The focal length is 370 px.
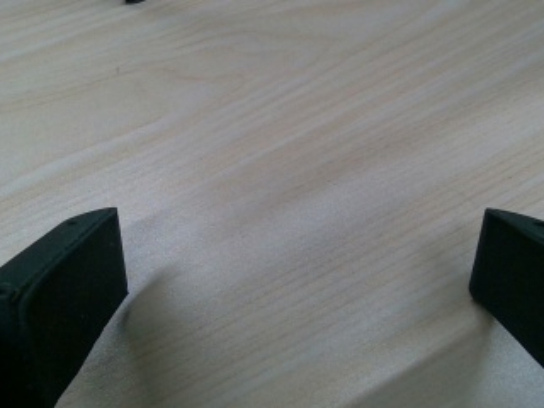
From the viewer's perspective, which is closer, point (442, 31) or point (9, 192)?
point (9, 192)

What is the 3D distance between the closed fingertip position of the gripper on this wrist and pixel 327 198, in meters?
0.015

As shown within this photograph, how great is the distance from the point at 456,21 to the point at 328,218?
104mm

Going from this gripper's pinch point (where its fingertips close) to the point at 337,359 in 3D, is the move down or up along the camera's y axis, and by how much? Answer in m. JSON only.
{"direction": "down", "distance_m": 0.034}

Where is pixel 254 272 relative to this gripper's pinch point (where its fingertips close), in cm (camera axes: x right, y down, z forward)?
(-1.2, 1.3, -0.5)

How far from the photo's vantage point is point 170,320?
0.103 meters

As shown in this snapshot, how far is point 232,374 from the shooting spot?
9.7 cm

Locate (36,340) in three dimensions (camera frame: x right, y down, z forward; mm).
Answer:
(-39, 23, 60)

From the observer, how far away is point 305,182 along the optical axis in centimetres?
12.1

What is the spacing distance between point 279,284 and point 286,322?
11mm

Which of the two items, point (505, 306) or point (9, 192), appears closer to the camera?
point (505, 306)

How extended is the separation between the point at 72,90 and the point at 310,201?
0.338 feet

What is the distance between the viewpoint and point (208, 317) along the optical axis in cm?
10.3

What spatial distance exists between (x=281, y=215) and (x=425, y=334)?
0.052 m

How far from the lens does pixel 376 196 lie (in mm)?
118

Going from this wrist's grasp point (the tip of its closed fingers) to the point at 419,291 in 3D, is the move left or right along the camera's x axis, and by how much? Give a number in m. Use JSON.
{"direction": "right", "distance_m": 0.034}

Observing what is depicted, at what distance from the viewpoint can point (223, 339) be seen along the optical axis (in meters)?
0.101

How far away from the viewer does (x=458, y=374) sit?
94 mm

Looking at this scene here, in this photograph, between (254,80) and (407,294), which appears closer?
(407,294)

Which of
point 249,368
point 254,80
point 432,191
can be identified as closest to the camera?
point 249,368

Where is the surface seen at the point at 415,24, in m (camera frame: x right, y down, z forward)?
(0.059, -0.073, 0.151)

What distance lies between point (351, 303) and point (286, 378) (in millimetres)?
27

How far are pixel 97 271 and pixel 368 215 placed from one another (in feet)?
0.254

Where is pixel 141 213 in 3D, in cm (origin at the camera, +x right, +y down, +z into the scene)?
(-4.2, 0.3, 11.8)

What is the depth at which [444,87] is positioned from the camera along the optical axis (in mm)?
136

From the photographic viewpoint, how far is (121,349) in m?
0.100

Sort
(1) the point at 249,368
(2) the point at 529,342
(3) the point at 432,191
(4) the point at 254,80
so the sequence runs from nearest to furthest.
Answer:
(2) the point at 529,342 → (1) the point at 249,368 → (3) the point at 432,191 → (4) the point at 254,80
